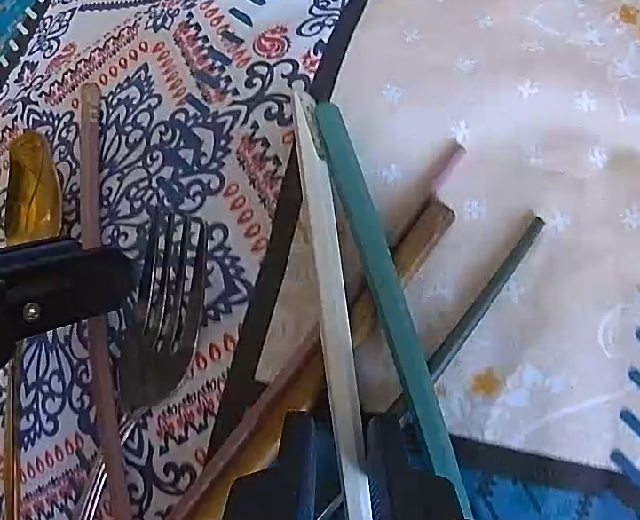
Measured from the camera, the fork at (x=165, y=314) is 0.158 metres away.
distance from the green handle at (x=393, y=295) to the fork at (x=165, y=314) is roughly 0.070 metres
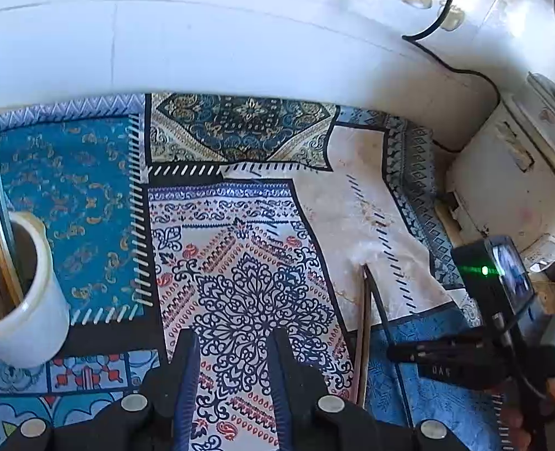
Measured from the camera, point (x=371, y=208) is 0.420 metres away.
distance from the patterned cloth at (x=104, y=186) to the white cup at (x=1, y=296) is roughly 0.174 metres
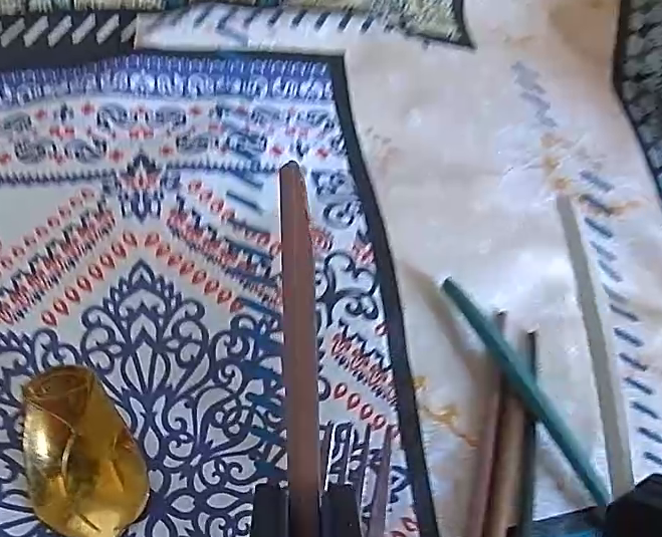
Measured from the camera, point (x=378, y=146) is 0.236 metres away.
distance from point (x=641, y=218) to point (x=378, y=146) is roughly 0.128 metres
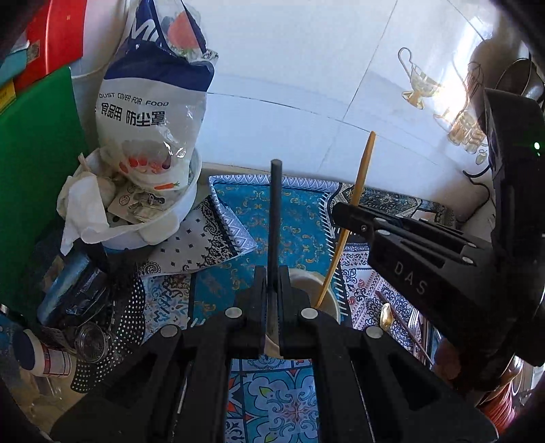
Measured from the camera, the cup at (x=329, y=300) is 0.200 metres away.
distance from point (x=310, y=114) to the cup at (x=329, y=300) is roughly 0.249 metres
